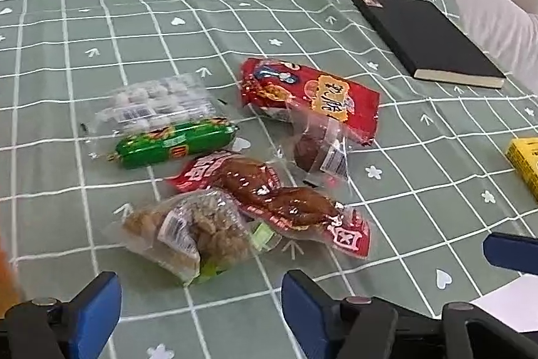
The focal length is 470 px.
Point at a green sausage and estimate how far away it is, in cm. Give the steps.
Location: (175, 142)
Edges: (113, 155), (237, 129)
Apparent size = √((237 - 113)² + (155 - 129)²) = 127 px
Actual size ≈ 9.1 cm
Depth = focal length × actual size / apparent size = 470 × 9.1 / 127 = 33.7 cm
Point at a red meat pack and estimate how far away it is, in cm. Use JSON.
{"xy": [279, 200], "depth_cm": 28.4}
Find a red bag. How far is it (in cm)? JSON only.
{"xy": [315, 93], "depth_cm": 36.3}
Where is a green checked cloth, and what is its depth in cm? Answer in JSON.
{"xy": [86, 27], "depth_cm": 45.9}
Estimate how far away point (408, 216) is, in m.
0.31
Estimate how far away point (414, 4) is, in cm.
58.4
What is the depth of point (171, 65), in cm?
41.8
